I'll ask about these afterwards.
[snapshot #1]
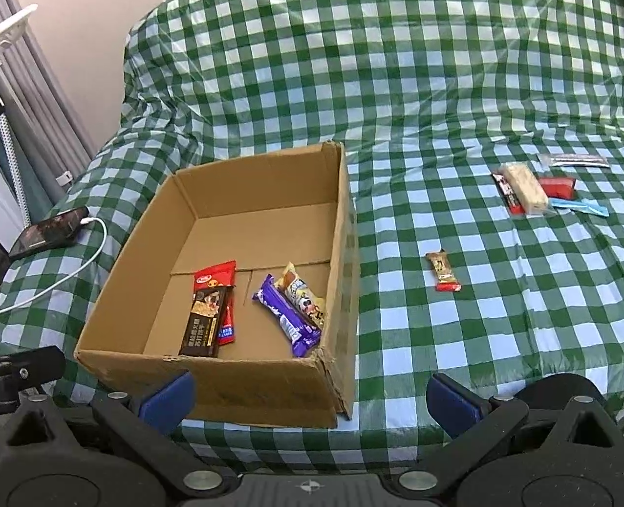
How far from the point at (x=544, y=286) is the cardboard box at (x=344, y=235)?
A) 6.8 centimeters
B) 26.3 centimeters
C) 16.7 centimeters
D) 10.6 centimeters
B)
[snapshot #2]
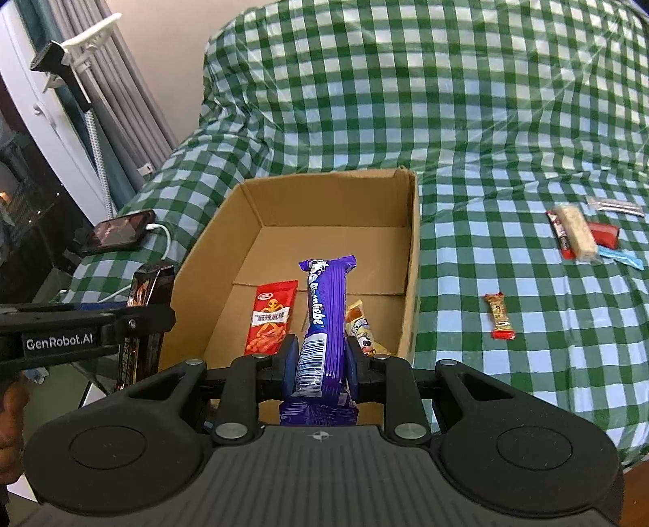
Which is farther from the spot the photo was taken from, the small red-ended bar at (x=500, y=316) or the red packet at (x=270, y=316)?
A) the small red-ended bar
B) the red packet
B)
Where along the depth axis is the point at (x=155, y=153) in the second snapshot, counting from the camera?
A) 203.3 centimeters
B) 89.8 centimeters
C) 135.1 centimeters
B)
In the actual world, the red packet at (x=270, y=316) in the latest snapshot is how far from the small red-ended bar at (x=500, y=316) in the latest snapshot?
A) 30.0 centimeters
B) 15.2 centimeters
A)
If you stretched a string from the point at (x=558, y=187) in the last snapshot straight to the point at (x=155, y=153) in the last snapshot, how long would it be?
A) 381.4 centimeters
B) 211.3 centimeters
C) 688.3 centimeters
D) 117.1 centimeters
D)
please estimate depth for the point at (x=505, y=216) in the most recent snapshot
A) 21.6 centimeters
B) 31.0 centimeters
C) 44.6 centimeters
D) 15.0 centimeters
C)
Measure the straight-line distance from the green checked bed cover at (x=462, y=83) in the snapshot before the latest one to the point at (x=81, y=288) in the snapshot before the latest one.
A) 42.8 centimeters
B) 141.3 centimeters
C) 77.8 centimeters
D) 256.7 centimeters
C)
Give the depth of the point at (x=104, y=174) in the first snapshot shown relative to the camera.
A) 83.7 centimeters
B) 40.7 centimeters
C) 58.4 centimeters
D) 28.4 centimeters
C)
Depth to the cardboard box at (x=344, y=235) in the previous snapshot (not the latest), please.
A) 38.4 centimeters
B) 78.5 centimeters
A)
